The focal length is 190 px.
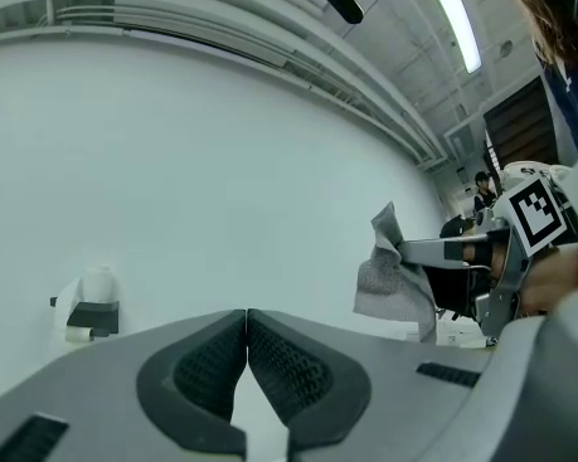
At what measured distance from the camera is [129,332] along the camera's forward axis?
1.433 feet

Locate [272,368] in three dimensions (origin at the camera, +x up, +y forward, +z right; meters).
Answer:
(-0.070, 0.086, -0.006)

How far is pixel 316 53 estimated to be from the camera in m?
1.114

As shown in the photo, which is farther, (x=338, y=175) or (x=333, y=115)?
(x=333, y=115)

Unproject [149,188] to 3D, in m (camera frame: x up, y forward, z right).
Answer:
(0.161, 0.586, -0.524)

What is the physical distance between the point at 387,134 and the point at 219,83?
7.864ft

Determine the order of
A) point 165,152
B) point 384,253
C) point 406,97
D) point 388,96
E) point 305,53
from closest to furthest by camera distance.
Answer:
1. point 384,253
2. point 165,152
3. point 305,53
4. point 388,96
5. point 406,97

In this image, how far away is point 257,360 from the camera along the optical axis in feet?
0.322

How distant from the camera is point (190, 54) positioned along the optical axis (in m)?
0.883

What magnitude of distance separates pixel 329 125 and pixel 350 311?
4.615 feet

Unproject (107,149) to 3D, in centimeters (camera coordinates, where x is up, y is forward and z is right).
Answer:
(33.0, 50.7, -71.5)

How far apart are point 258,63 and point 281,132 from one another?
614mm

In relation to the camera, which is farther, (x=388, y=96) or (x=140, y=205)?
(x=388, y=96)

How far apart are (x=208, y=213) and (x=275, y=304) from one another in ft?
1.513

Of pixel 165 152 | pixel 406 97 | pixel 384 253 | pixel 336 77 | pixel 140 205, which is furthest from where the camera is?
pixel 406 97

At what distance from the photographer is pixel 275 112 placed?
1.142m

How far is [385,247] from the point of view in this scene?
8.42 inches

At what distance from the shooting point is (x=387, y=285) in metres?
0.222

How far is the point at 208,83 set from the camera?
0.894 meters

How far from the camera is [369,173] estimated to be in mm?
1643

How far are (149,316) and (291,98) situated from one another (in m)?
1.644

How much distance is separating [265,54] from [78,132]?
136.6 centimetres

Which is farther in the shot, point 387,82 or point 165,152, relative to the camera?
point 387,82
